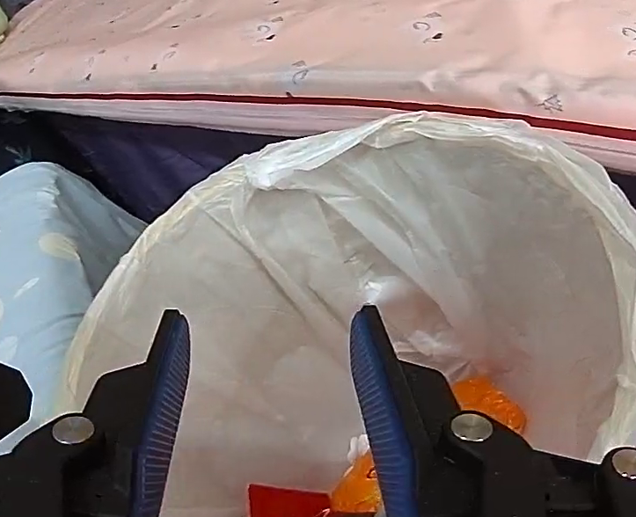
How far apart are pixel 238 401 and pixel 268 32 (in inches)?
9.95

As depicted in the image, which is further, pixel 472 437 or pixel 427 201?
pixel 427 201

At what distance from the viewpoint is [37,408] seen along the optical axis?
0.789 feet

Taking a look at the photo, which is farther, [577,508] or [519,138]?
[519,138]

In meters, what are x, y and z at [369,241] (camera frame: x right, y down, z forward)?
(0.030, -0.010, 0.318)

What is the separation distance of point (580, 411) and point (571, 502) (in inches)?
7.78

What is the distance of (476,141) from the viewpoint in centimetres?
24.4

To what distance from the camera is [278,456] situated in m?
0.36

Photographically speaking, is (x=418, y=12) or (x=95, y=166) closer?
(x=418, y=12)

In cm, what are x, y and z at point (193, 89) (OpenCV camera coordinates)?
(-8.6, -11.6, 35.7)

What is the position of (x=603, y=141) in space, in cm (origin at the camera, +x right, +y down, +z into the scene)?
(12.5, -4.7, 21.1)

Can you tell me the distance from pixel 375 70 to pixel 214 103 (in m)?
0.12

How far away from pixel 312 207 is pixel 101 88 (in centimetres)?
25.0

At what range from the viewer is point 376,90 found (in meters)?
0.28

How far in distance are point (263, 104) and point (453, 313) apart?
0.582 feet

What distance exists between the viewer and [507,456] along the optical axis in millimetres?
77

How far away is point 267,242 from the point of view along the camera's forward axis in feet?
1.03

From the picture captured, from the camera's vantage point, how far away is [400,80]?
267 mm

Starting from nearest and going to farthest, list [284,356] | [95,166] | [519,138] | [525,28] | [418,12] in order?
[519,138], [525,28], [418,12], [284,356], [95,166]

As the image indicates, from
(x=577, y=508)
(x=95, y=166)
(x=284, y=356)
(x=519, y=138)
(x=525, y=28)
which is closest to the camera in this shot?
(x=577, y=508)

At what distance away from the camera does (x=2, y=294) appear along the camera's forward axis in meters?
0.32

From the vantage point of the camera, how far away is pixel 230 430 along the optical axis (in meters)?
0.34
